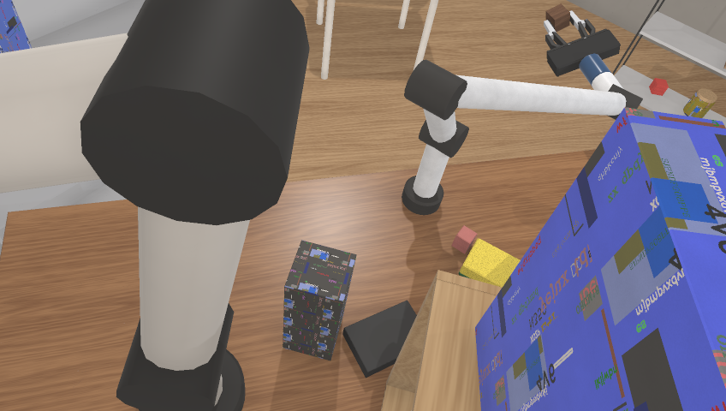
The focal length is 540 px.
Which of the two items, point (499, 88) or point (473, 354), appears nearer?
point (473, 354)

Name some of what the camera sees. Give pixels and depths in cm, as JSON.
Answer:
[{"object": "block", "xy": [464, 239], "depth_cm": 91.7}, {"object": "box", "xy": [380, 337], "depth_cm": 79.7}]

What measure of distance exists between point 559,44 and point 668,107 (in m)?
1.52

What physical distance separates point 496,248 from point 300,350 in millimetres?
374

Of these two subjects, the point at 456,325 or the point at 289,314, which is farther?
the point at 289,314

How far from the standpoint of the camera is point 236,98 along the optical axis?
0.25m

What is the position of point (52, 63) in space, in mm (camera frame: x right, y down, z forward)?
(-163, -74, 281)

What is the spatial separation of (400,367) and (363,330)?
0.10 meters

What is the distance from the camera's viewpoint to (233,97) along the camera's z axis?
247 millimetres

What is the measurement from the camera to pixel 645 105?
92.37 inches

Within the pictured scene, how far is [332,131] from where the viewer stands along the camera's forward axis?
2.01 meters

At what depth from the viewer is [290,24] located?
312 millimetres

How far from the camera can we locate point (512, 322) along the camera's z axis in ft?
1.35

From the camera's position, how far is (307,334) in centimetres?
73.7

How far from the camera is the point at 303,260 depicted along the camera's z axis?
0.67 meters

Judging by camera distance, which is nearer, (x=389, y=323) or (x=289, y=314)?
(x=289, y=314)

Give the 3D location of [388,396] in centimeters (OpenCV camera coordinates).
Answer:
(3.6, 27.1, 75.9)

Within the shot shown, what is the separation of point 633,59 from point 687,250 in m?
2.71
